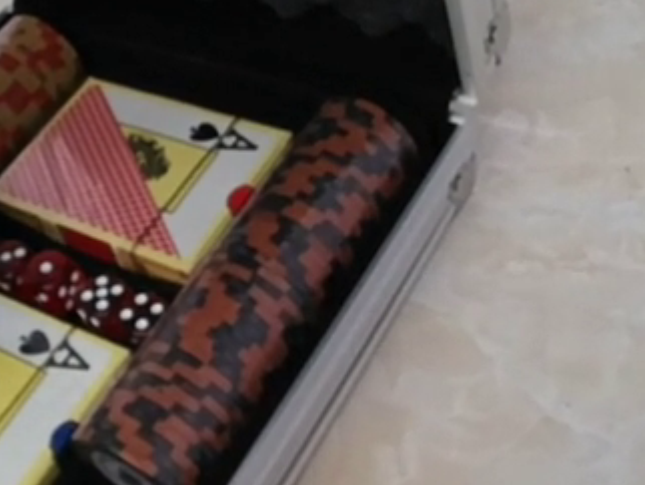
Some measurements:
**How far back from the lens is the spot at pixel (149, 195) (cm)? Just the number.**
33.4

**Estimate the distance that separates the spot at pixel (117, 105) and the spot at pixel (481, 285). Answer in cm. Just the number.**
14.6

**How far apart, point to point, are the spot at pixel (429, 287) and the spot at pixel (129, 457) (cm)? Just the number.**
12.0

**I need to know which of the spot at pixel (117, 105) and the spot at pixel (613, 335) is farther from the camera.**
spot at pixel (117, 105)

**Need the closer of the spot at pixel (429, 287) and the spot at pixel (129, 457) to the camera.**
spot at pixel (129, 457)

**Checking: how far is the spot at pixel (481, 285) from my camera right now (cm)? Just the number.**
32.5

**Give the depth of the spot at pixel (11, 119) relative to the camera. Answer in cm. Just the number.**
36.0

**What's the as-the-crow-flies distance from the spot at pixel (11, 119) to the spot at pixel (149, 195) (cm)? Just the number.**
6.8

